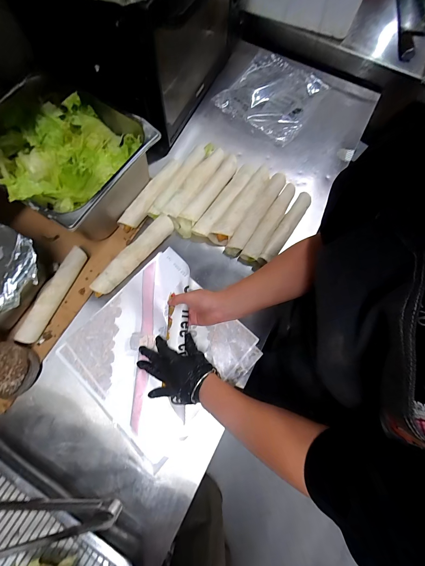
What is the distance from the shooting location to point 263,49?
2.538ft

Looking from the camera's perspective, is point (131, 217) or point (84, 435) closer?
point (84, 435)

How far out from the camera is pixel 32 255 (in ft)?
1.536

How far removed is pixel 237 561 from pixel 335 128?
65.05 inches

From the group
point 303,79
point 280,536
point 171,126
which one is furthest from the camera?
point 280,536

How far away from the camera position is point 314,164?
0.670 metres

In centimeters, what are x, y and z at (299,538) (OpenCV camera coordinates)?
(38.3, 112.4, 113.7)

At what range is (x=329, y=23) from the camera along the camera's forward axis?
27.98 inches

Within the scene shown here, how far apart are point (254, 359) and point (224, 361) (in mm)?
62

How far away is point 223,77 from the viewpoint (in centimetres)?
72.3

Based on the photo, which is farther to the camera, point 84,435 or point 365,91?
point 365,91

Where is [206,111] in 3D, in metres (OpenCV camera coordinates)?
(-0.016, -0.463, 0.697)

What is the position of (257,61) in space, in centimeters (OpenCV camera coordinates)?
(13.3, -65.0, 75.7)

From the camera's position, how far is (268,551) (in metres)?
1.114

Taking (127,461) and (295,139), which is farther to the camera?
(295,139)

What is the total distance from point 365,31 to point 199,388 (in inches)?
43.26

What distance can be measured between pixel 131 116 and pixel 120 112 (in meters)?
0.022

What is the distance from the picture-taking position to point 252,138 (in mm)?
687

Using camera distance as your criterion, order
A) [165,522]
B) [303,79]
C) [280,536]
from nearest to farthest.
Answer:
[165,522] → [303,79] → [280,536]

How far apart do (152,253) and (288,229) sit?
0.307m

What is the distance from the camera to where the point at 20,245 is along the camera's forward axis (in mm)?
471

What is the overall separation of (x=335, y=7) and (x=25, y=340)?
3.596 feet

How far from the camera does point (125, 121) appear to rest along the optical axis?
51.8 cm
